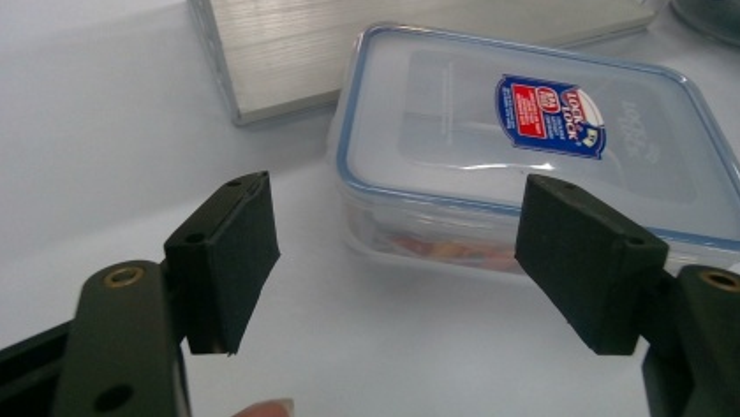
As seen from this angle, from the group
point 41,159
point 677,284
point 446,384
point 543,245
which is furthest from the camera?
point 41,159

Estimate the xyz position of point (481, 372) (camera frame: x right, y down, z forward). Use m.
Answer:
(0.054, 0.079, 0.184)

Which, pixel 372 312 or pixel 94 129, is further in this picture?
pixel 94 129

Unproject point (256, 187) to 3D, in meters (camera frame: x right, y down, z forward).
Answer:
(-0.029, -0.005, 0.097)

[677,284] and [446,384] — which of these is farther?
[446,384]

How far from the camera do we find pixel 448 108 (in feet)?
0.598

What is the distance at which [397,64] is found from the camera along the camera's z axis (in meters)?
0.197

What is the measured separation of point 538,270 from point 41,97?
307mm

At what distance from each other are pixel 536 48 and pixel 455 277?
0.136m

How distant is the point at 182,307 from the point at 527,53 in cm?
21.0

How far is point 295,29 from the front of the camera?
0.293 meters

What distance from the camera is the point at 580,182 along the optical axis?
0.538 ft

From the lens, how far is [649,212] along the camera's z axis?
0.159 meters

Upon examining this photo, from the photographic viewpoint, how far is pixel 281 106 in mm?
249

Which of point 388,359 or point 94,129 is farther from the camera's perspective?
point 94,129

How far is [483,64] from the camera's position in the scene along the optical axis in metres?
0.201

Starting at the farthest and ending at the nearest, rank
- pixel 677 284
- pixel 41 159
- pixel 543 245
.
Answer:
1. pixel 41 159
2. pixel 543 245
3. pixel 677 284

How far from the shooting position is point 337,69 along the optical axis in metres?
0.271

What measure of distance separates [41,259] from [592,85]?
296 mm

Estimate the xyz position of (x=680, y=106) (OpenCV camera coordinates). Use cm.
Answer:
(16.4, -5.4, 19.9)

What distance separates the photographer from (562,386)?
0.185 meters

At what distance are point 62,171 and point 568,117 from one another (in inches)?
10.85

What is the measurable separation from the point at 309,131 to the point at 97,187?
0.127 metres
